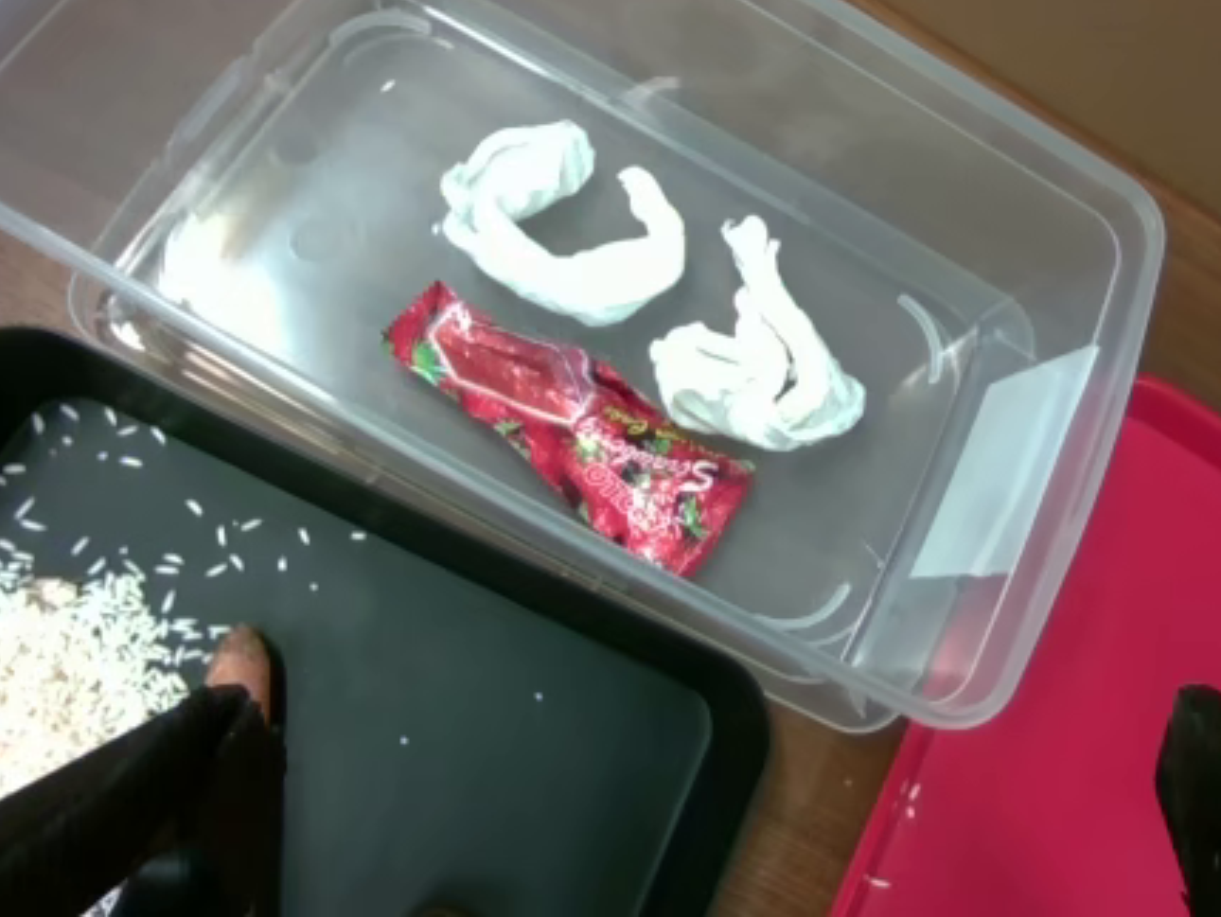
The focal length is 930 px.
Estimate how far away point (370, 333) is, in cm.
32.8
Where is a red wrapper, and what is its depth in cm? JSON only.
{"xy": [640, 478], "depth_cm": 32.2}
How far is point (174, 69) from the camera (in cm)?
30.8
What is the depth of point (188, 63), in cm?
31.4
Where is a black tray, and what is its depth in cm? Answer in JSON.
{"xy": [526, 733], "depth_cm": 30.6}
